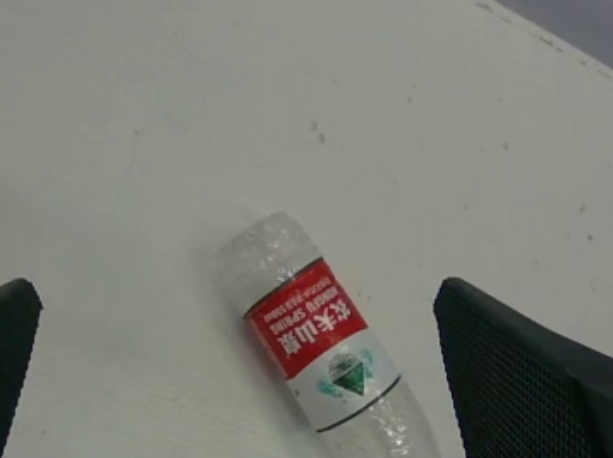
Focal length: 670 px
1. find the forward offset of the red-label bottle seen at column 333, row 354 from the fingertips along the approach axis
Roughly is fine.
0.12 m.
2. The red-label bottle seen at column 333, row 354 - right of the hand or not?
Yes.
